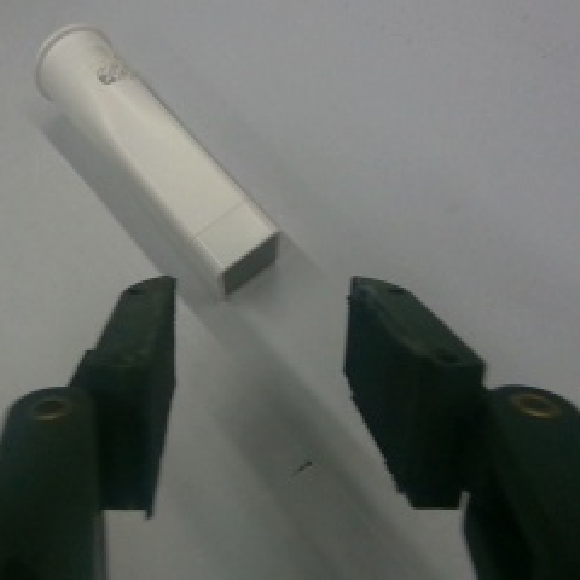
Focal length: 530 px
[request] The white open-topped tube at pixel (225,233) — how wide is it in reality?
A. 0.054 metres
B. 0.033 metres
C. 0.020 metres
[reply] C
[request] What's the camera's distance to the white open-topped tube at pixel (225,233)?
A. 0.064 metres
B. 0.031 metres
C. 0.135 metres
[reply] C
